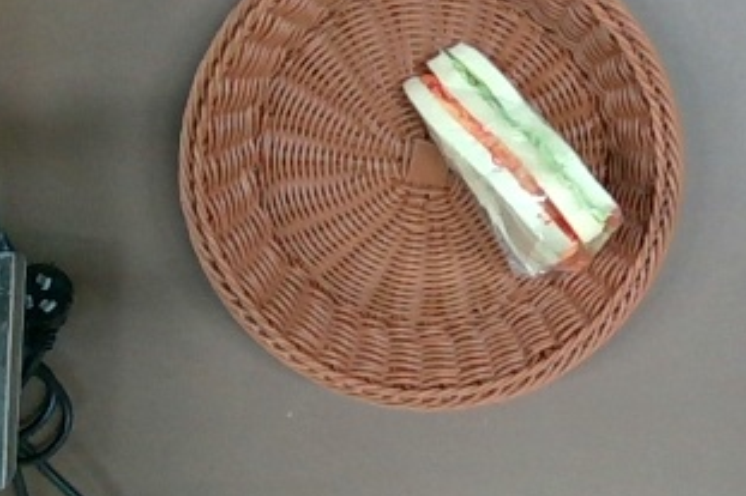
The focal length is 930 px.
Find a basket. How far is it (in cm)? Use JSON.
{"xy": [296, 180], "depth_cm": 58.4}
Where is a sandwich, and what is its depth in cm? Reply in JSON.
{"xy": [509, 161], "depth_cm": 49.9}
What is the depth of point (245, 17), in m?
0.520
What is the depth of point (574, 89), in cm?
57.1
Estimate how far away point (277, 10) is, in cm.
53.2
